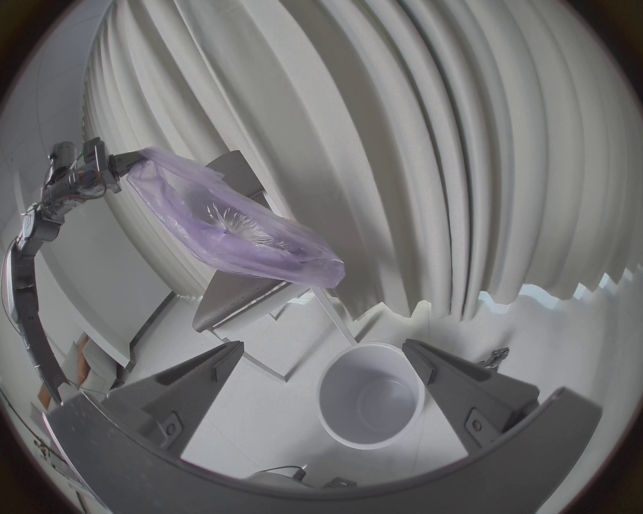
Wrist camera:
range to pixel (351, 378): 42 cm.
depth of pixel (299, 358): 68 cm.
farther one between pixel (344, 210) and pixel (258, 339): Pixel (258, 339).
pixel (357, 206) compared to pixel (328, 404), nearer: Pixel (328, 404).
